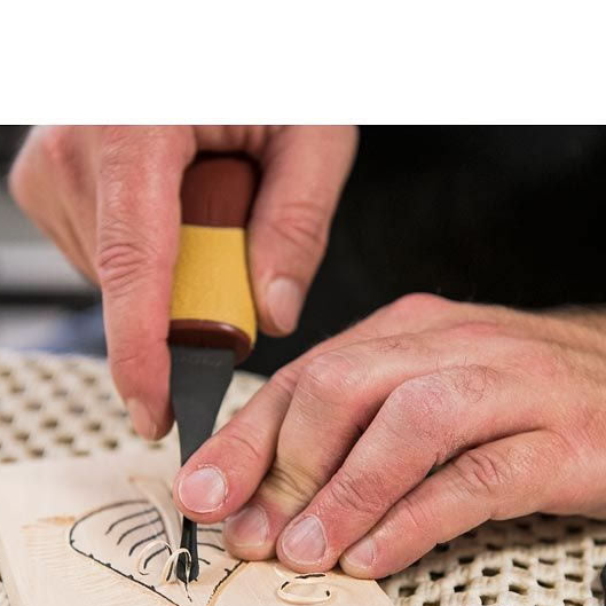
the carving knife width estimate = 25mm.
the carving knife camera distance = 523mm.
